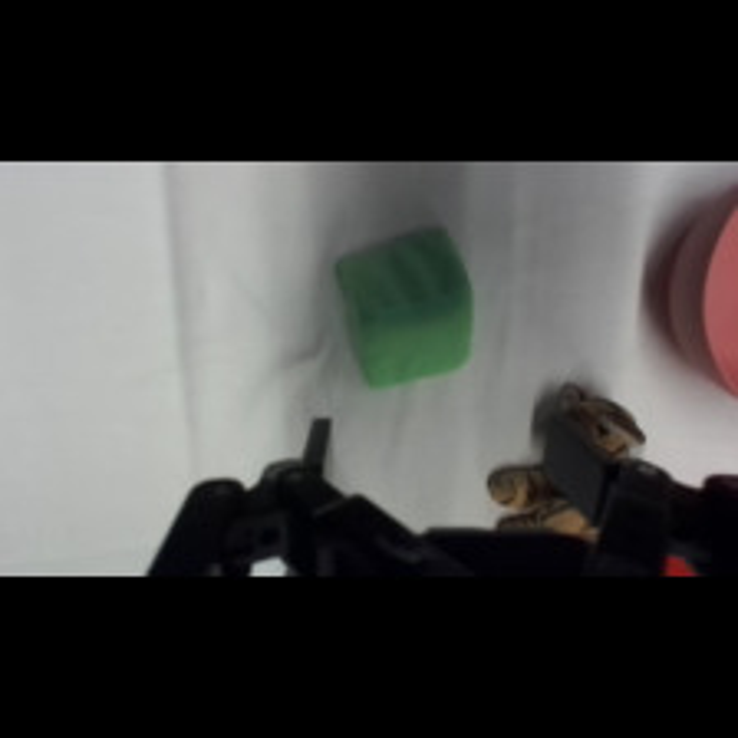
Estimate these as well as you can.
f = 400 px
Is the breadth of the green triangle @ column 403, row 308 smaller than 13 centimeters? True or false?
True.

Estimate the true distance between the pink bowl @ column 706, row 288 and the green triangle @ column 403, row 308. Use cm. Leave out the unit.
18.2

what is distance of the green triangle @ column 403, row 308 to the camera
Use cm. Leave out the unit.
25.1

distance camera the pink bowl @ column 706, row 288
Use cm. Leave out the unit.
24.0

